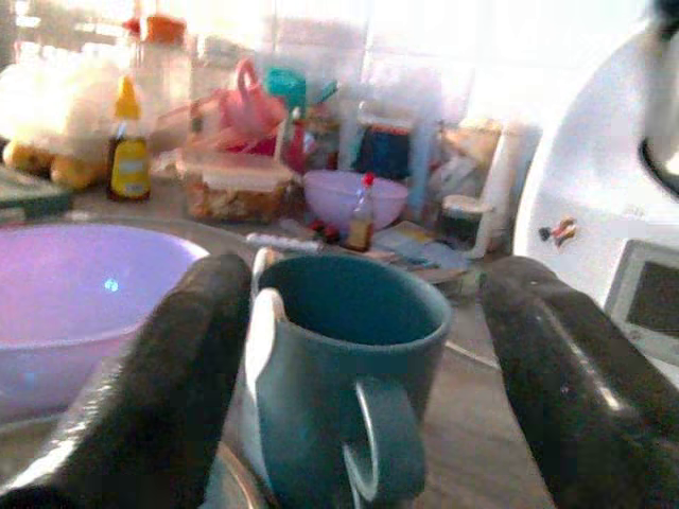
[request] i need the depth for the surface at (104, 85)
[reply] From the viewpoint of this photo, the surface at (104, 85) is 52.2 cm away.
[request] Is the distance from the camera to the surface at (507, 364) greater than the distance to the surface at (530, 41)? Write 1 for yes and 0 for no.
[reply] 0
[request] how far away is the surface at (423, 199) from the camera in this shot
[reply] The camera's distance to the surface at (423, 199) comes out to 58.7 cm.
